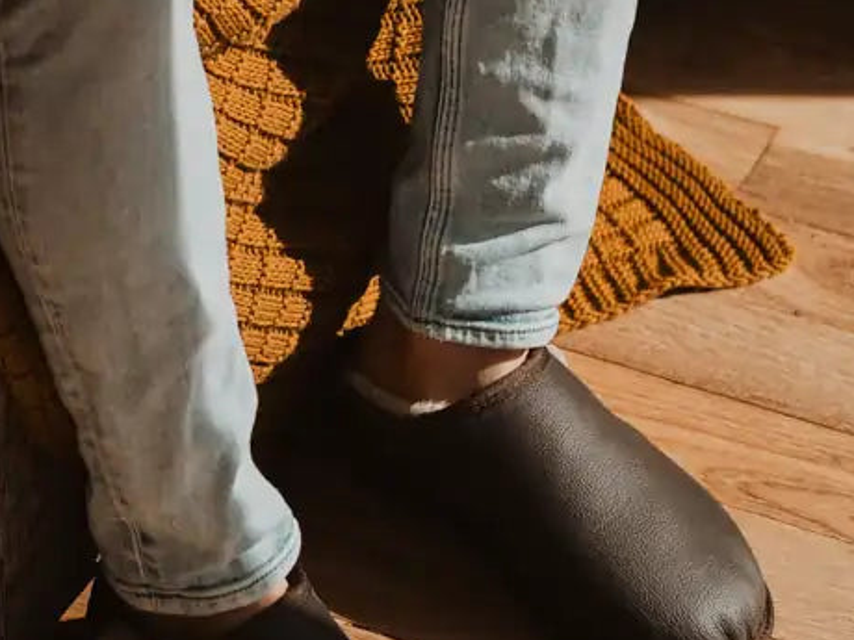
<question>How far is the rolled jeans cuff near (221, 585) from where the picture was taken?</question>
<answer>1.63 m</answer>
<question>Estimate how far from the lens the surface at (726, 336) is.</question>
<answer>2.08 m</answer>
<question>please estimate depth for the surface at (840, 271)</question>
<answer>2.14 m</answer>
<question>Any idea how far the surface at (444, 629) is from the rolled jeans cuff near (221, 585)?</question>
<answer>0.23 m</answer>
